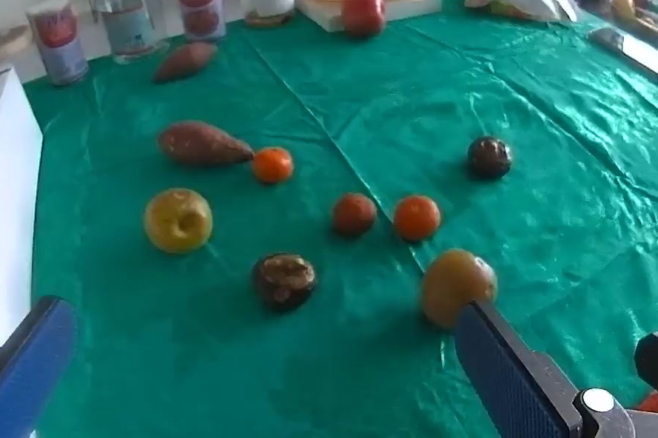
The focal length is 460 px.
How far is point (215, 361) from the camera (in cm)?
26.9
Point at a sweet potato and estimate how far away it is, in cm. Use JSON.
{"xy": [188, 143], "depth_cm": 40.9}
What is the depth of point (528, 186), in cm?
35.1
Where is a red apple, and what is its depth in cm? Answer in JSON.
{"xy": [365, 19], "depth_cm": 58.2}
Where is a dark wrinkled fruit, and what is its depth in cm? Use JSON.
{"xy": [283, 280], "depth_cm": 28.7}
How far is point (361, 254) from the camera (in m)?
0.32
